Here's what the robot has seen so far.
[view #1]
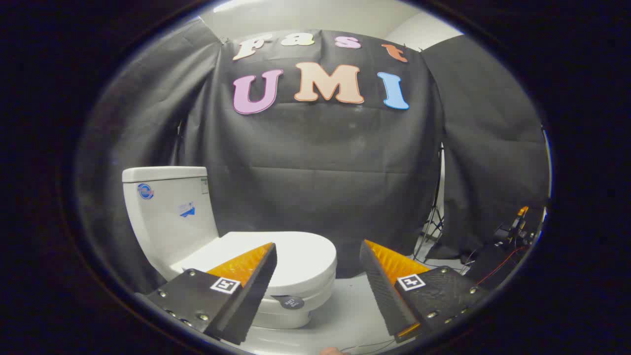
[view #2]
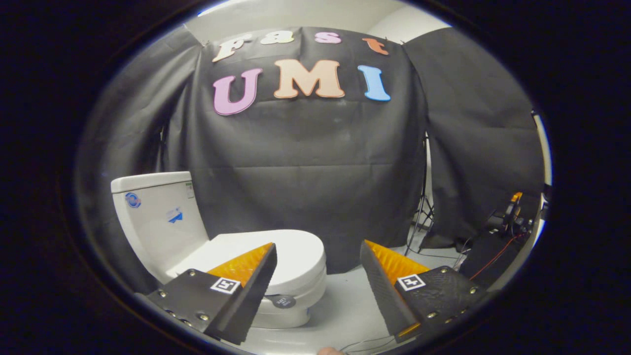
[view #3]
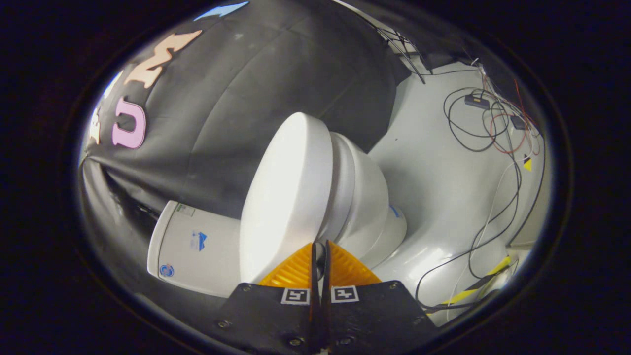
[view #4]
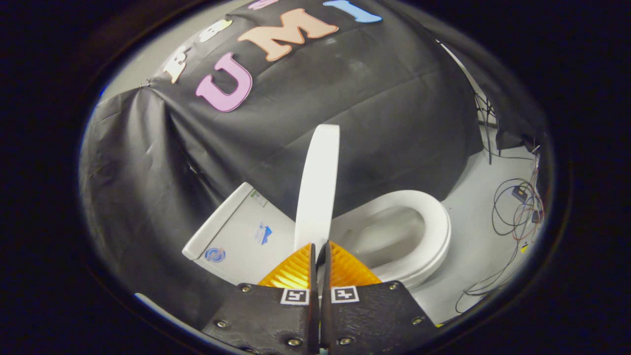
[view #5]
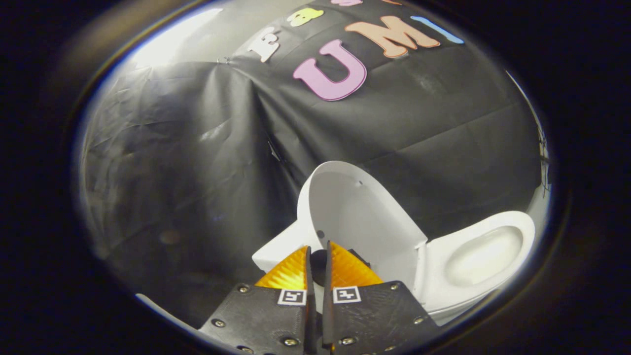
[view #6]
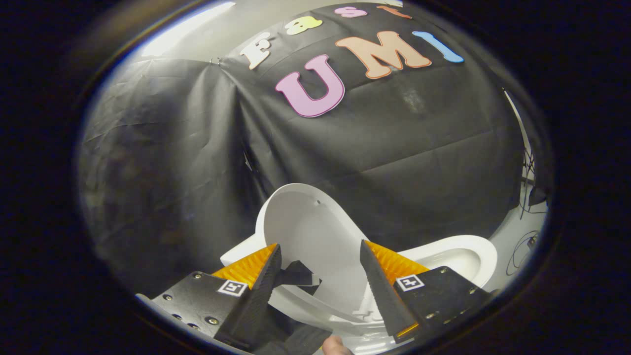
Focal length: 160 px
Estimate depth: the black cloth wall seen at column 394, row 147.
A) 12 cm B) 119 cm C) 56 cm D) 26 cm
C) 56 cm
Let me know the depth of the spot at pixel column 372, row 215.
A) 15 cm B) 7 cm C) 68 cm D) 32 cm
C) 68 cm
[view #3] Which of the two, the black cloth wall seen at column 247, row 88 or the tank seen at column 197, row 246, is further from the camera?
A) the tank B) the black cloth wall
B) the black cloth wall
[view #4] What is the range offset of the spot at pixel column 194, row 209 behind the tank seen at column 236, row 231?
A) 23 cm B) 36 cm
A) 23 cm
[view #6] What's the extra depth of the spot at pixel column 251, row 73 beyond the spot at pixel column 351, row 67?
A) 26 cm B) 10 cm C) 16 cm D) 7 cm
C) 16 cm
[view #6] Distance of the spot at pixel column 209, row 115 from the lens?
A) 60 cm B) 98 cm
A) 60 cm
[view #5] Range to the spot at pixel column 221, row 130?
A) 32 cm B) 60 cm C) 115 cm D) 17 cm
B) 60 cm
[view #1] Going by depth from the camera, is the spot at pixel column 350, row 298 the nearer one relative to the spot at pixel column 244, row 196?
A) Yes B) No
A) Yes
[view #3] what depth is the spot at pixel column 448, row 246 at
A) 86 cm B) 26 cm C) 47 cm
B) 26 cm
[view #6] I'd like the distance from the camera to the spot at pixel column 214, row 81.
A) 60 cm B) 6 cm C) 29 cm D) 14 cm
A) 60 cm
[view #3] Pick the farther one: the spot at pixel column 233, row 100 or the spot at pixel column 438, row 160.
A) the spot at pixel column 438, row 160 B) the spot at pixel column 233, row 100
B) the spot at pixel column 233, row 100
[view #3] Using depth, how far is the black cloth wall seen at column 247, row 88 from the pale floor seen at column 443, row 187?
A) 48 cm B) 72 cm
B) 72 cm
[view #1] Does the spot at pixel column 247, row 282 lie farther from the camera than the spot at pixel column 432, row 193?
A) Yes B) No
B) No
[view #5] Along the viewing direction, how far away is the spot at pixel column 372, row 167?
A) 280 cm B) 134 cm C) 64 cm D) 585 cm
C) 64 cm
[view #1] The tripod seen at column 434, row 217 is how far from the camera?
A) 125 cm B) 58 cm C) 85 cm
C) 85 cm
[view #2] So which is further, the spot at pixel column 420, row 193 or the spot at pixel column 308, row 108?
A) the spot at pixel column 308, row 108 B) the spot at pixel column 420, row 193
B) the spot at pixel column 420, row 193
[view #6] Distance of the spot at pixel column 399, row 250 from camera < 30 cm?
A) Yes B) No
B) No
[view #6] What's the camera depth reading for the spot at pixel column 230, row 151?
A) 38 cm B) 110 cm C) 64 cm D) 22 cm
C) 64 cm
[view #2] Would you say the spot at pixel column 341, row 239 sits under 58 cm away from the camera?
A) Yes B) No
B) No
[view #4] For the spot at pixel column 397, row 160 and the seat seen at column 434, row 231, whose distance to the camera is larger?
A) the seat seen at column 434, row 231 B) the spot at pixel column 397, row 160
B) the spot at pixel column 397, row 160
